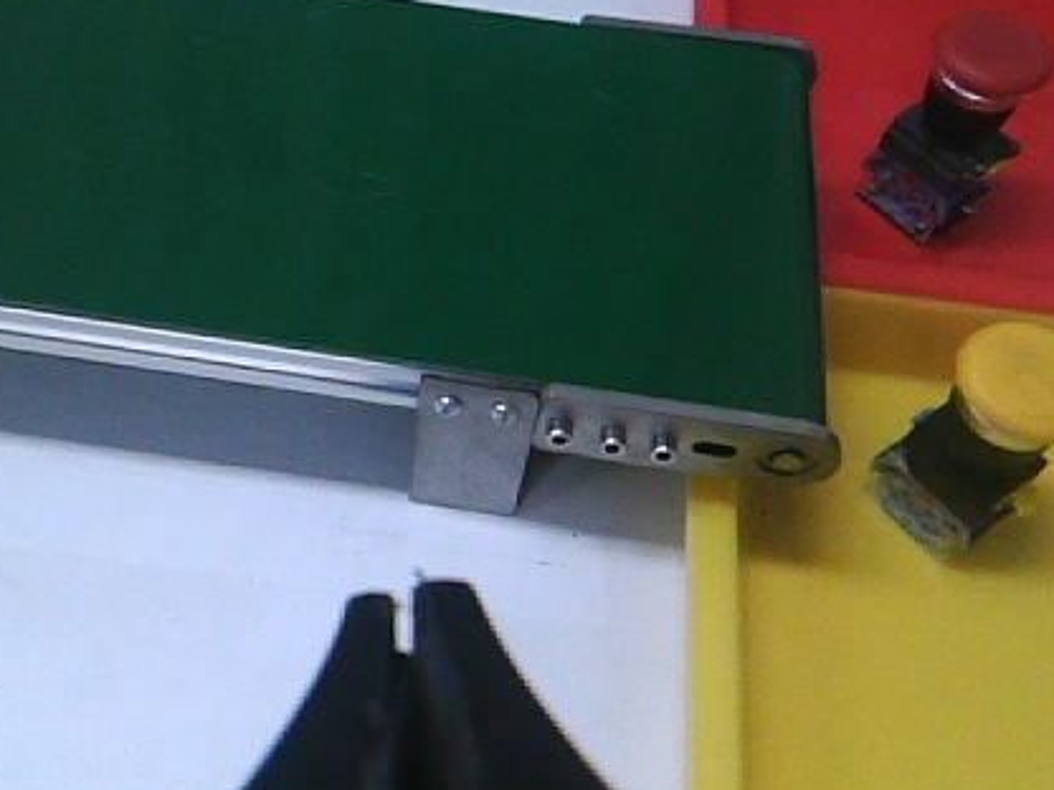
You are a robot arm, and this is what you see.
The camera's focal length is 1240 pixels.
Q1. Measured horizontally, which side edge of the photo is a longer distance from the red-capped button at <996, 56>: right or left? Format: JSON
A1. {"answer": "left"}

Q2. Should someone behind the camera, looking the same way, grab the yellow tray at <956, 760> with their left or right hand to avoid reaching across their body? Format: JSON
A2. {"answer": "right"}

Q3. If a crop mistakenly cut the red-capped button at <996, 56> out of the photo, which half was kept, left or right? Format: JSON
A3. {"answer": "left"}

Q4. Rotate this image 180 degrees: would the yellow button at <1029, 388> then appear higher than the red-capped button at <996, 56>? Format: JSON
A4. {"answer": "yes"}

